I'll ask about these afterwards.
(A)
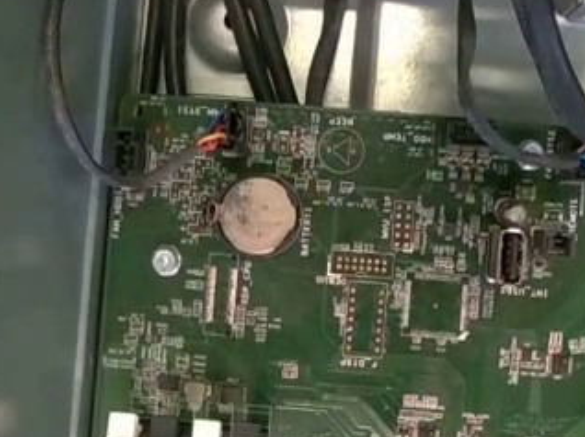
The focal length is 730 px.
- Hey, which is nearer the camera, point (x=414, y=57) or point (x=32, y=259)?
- Point (x=32, y=259).
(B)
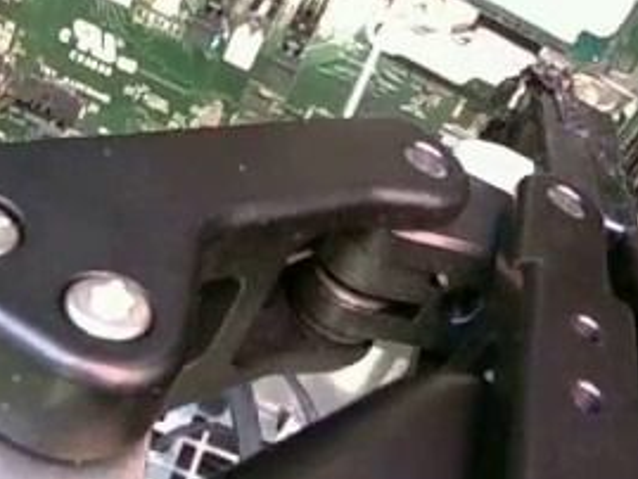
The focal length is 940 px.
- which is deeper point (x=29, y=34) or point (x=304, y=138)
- Point (x=29, y=34).
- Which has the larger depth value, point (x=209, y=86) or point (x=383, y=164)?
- Point (x=209, y=86).
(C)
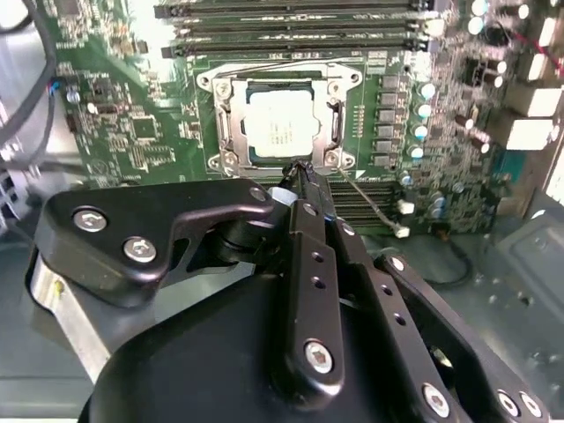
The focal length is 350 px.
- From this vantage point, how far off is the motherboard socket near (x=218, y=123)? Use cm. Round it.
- 23 cm.
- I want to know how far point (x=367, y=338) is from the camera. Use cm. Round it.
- 8 cm.
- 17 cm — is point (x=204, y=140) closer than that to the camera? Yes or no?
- No.
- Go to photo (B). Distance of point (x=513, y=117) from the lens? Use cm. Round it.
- 16 cm.
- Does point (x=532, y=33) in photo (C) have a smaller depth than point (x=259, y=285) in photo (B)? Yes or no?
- No.
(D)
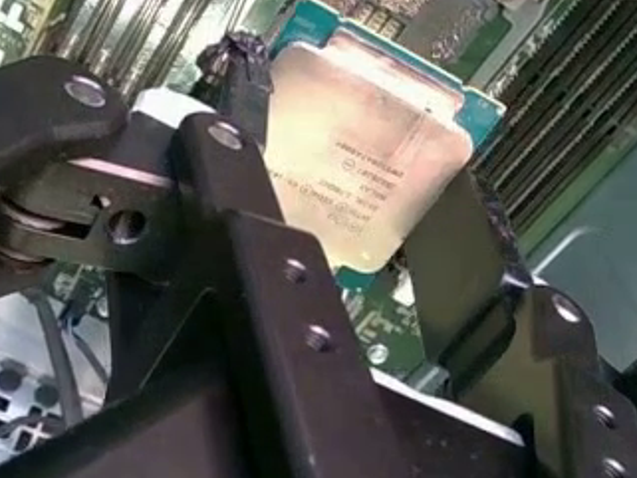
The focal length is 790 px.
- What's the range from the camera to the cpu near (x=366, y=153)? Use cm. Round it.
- 15 cm.
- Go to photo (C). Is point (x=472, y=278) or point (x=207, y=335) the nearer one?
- Point (x=207, y=335).
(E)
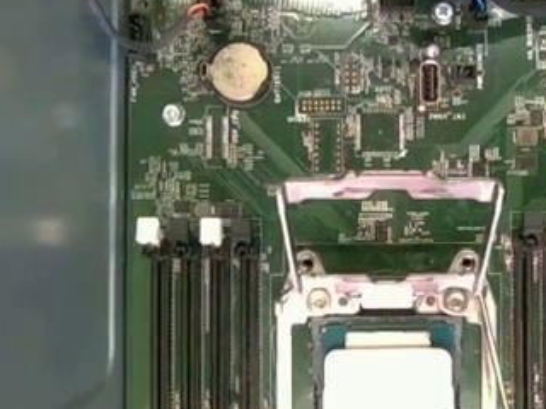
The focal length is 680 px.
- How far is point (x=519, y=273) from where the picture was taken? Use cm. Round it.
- 23 cm.
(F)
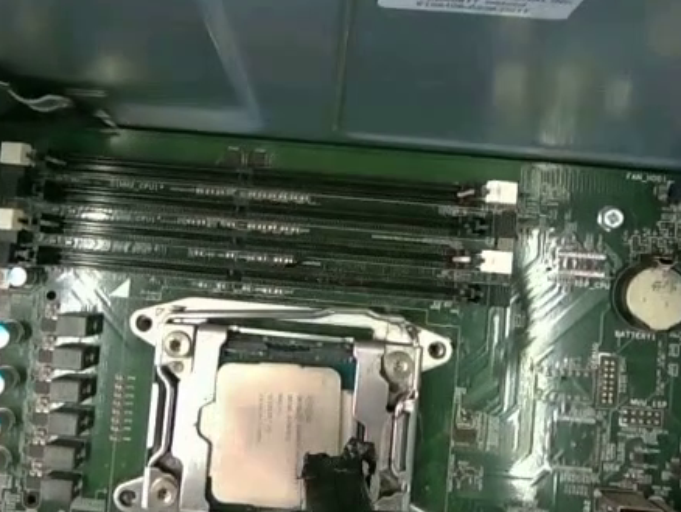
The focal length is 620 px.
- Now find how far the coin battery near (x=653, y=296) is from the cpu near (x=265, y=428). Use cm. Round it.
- 13 cm.
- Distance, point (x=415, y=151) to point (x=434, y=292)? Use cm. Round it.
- 5 cm.
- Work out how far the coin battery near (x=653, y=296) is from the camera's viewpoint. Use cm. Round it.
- 20 cm.
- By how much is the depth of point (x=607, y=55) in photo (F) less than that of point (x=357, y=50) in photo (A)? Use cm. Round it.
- 9 cm.
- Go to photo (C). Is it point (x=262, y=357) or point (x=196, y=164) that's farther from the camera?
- Point (x=196, y=164).
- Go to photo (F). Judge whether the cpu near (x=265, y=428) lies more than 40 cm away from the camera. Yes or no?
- No.
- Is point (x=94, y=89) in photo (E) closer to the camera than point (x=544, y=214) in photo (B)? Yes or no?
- No.
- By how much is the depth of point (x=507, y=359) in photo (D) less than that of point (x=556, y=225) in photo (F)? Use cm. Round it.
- 9 cm.
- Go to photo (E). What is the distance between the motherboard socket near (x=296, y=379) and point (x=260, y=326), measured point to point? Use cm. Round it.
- 2 cm.
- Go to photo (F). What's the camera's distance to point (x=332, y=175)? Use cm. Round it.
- 20 cm.
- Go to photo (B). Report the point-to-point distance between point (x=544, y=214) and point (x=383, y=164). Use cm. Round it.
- 2 cm.
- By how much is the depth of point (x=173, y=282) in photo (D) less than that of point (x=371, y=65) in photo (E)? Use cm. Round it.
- 14 cm.
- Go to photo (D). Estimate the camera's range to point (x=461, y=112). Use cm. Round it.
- 15 cm.
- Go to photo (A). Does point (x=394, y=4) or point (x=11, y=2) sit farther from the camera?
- Point (x=394, y=4).
